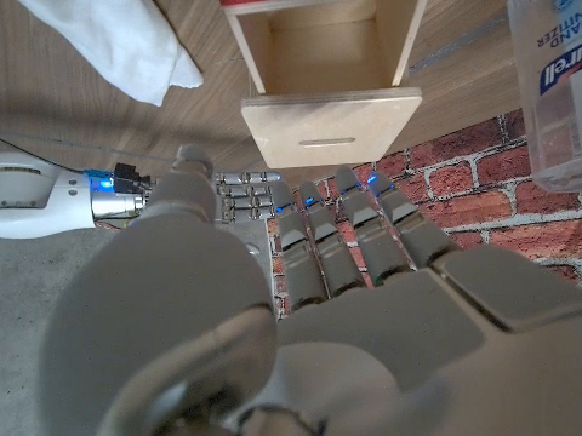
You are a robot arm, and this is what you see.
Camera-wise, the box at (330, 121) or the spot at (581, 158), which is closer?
the spot at (581, 158)

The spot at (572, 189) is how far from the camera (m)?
0.178 m

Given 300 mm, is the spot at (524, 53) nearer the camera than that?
yes

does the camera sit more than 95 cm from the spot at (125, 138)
no

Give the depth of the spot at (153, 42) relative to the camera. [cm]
27.0 cm

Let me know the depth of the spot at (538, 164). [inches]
7.5 in

